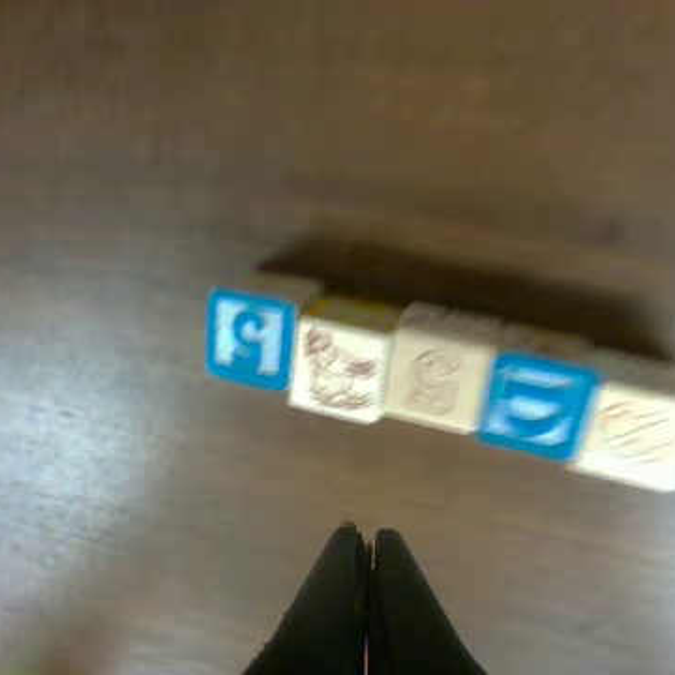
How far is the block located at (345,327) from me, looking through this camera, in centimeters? That's 18.6 cm.
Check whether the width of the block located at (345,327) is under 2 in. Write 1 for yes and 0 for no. 1
